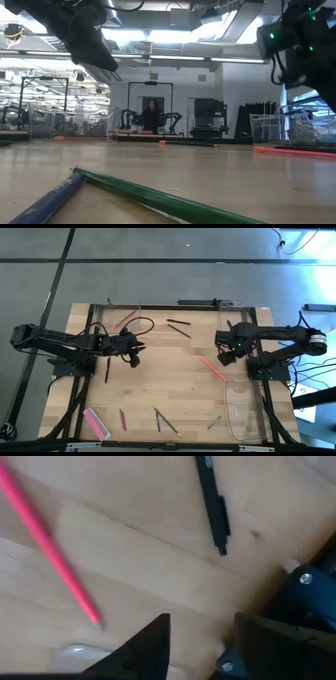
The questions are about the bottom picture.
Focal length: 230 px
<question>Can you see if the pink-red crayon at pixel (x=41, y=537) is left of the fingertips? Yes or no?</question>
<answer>Yes</answer>
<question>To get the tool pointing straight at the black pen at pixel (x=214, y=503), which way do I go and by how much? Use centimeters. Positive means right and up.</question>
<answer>(0.8, 5.1)</answer>
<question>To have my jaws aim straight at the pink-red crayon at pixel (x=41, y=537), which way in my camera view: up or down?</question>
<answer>up</answer>
